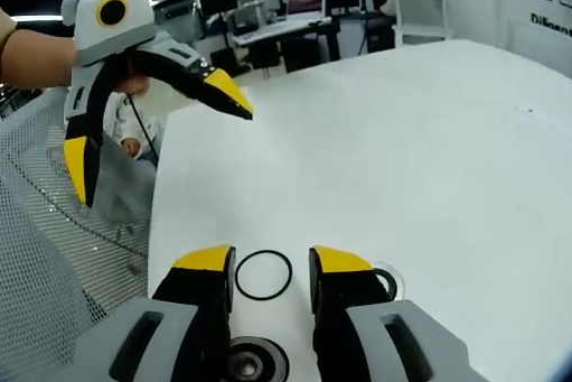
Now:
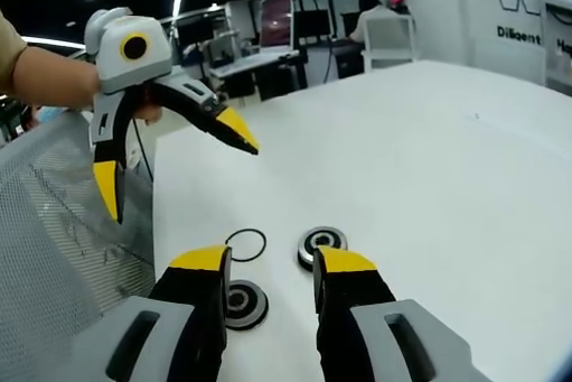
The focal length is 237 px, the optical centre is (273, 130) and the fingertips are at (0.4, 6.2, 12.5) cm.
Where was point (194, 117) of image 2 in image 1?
[181, 83]
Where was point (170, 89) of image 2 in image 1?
[154, 54]
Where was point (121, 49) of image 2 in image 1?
[97, 15]
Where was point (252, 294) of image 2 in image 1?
[267, 359]
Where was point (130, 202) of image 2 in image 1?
[129, 195]
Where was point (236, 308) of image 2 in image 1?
[248, 378]
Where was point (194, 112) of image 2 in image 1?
[180, 77]
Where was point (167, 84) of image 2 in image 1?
[151, 50]
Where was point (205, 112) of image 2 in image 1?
[192, 75]
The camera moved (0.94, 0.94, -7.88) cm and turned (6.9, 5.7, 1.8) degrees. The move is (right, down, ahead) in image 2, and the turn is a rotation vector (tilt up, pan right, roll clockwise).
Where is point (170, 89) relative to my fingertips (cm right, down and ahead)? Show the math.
In image 1: (154, 54)
Lens distortion: significant, but it mostly cancels in the depth
With the camera's turn undone = (154, 54) rotated by (-6.9, -5.7, -1.8) degrees = (125, 85)
Shift in x = 125 - 170 = -45 px
Pixels from centre = 125 - 273 = -148 px
Depth = (focal length * move right - pixels from centre * move ahead) / shift = (237 * 0.94 - (-148) * (-7.88)) / (-45) = (222.78 - 1166.24) / (-45) = -943.46 / (-45) = 21.0 cm
Right of the camera: about -9.8 cm
Down from the camera: about -3.9 cm
Offset = (right, down, depth) - fingertips = (-9.8, -3.9, 21.0) - (0.4, 6.2, 12.5) = (-10.2, -10.1, 8.5) cm
Between the fingers? no
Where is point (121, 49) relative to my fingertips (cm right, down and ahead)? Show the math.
In image 1: (97, 15)
Lens distortion: too large to triangulate
Estimated depth: about 17.4 cm
Right of the camera: about -13.7 cm
Down from the camera: about -7.3 cm
Offset = (right, down, depth) - fingertips = (-13.7, -7.3, 17.4) - (0.4, 6.2, 12.5) = (-14.1, -13.5, 4.9) cm
Between the fingers? no
